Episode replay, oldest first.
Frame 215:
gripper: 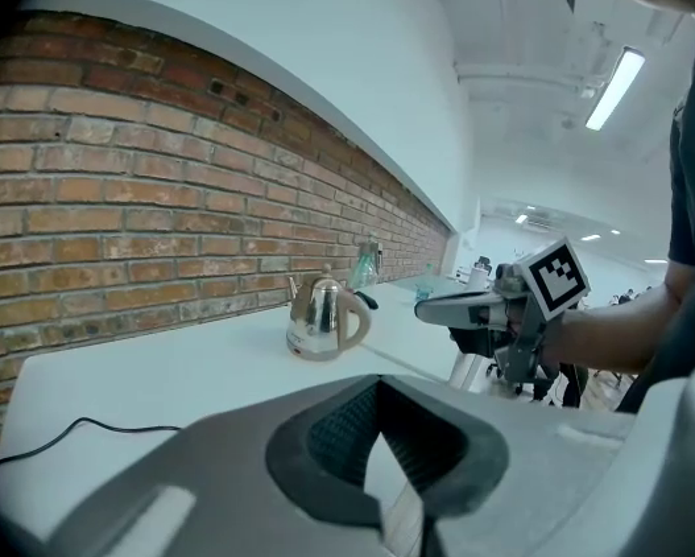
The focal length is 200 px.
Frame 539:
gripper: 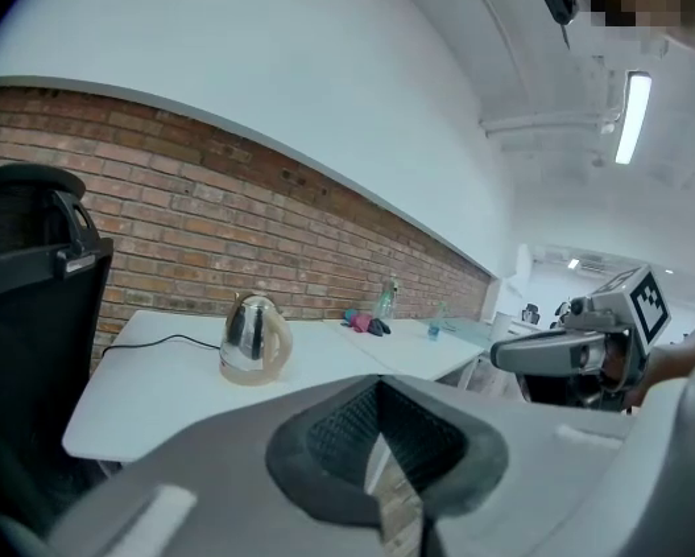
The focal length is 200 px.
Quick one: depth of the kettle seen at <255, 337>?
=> Depth: 441 mm.
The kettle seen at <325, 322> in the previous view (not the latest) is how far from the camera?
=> That's 475 mm.
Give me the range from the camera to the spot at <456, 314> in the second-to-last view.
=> The camera is 197 mm from the spot at <456, 314> in the second-to-last view.
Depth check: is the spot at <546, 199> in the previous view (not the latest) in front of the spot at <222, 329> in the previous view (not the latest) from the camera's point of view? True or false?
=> false
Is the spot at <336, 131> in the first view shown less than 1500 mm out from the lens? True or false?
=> true
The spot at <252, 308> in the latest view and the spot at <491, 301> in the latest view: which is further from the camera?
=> I think the spot at <491, 301> in the latest view.
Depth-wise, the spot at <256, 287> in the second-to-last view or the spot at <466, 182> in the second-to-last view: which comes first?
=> The spot at <256, 287> in the second-to-last view is closer.
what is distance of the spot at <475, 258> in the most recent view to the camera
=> Maybe 1842 mm.
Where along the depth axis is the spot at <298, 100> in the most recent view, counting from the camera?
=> Around 619 mm.
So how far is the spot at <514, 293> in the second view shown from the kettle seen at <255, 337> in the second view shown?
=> It comes to 5212 mm.
